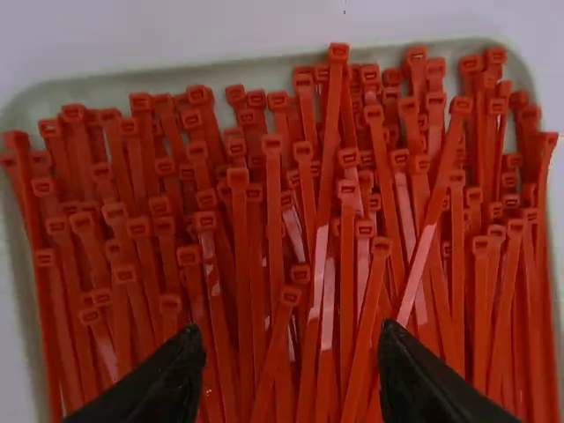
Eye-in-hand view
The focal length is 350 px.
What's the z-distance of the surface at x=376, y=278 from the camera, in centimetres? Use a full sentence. The camera is separated from the surface at x=376, y=278 by 15.7 centimetres.
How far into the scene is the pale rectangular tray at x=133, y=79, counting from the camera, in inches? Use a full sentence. The pale rectangular tray at x=133, y=79 appears at a camera distance of 6.3 inches.
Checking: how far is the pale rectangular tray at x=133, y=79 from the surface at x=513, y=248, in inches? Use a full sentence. distance from the pale rectangular tray at x=133, y=79 to the surface at x=513, y=248 is roughly 7.9 inches
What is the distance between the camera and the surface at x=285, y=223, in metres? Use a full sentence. The distance from the camera to the surface at x=285, y=223 is 0.158 metres.
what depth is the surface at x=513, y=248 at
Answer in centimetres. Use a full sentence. The surface at x=513, y=248 is at a depth of 16.8 centimetres.
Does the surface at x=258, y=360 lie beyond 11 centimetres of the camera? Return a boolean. True
